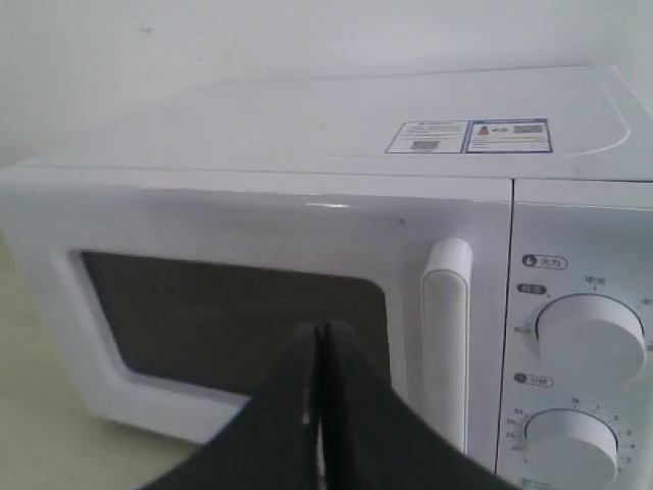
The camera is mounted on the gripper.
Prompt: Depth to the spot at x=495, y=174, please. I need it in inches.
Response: 10.2 inches

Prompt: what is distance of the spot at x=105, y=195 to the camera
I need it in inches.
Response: 12.6 inches

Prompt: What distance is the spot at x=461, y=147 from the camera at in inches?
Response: 11.8 inches

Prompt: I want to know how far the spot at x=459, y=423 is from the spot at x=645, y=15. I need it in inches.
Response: 14.8 inches

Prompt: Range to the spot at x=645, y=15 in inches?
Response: 16.7 inches

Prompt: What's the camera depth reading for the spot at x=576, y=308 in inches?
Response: 9.4 inches

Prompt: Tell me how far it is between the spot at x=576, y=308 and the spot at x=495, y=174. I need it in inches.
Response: 3.0 inches

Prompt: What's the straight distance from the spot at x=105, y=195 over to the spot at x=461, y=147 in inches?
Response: 8.7 inches

